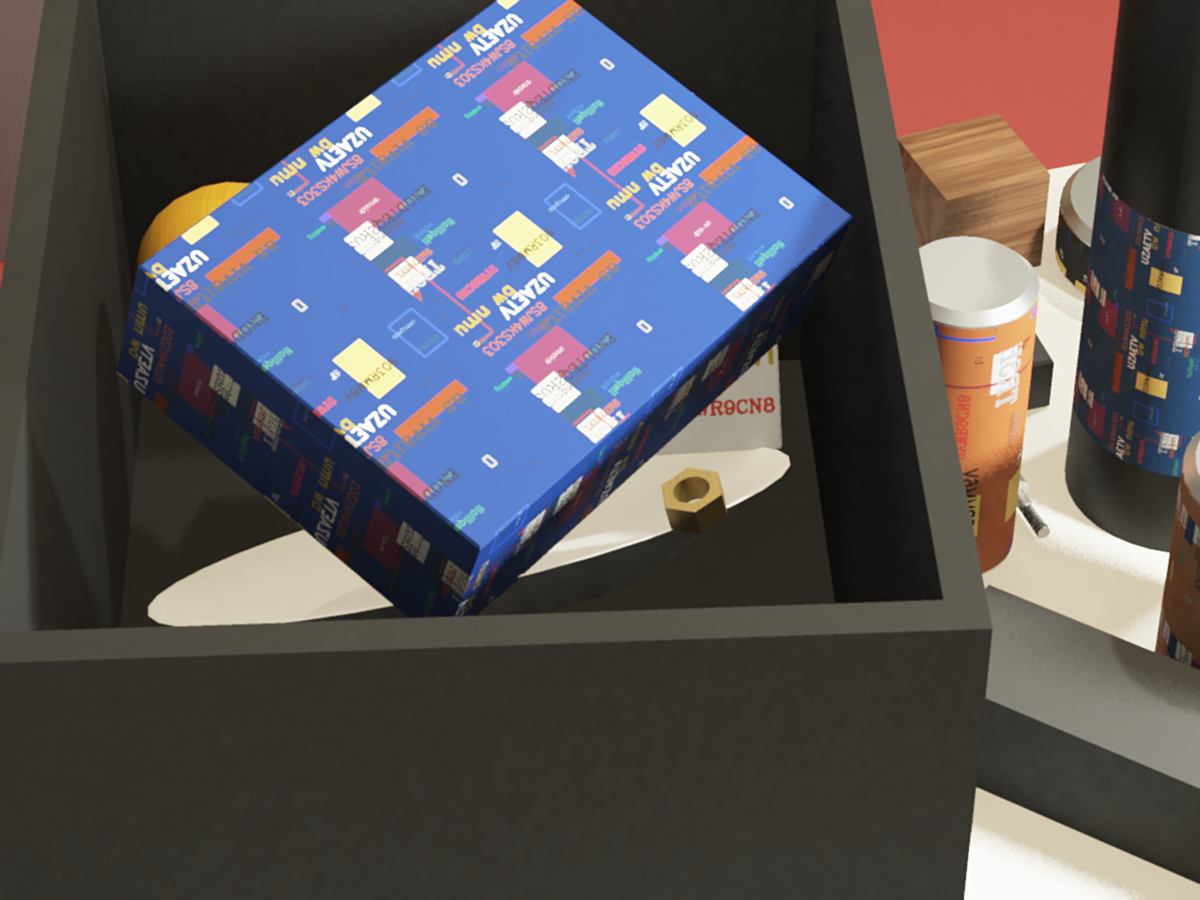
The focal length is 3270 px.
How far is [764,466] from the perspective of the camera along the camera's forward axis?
1.174m

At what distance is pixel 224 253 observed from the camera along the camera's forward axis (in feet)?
3.382

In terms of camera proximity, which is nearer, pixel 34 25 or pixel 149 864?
pixel 149 864

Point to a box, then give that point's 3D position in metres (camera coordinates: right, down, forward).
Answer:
[479,301], at (-0.038, -0.047, 1.044)

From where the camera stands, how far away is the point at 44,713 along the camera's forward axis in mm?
946

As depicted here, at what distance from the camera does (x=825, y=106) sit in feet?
4.059

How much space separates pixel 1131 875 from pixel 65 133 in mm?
457

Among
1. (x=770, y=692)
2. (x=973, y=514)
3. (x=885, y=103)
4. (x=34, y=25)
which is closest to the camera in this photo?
(x=770, y=692)

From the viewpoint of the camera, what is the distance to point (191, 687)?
0.941 metres

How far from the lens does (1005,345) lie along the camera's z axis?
1.198m

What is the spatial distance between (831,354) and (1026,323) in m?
0.083

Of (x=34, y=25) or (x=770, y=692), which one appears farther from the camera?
(x=34, y=25)

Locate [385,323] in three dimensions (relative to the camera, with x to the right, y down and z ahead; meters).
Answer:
(-0.067, -0.040, 1.030)

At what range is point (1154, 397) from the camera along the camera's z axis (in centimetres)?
124.1

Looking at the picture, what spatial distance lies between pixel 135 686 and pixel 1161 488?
0.483 meters

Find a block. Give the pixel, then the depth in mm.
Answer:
(976,185), 1389 mm

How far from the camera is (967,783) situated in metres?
0.982

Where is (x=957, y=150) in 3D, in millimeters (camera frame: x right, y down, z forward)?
(154, -129, 1409)

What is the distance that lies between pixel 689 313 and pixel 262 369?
0.145 m
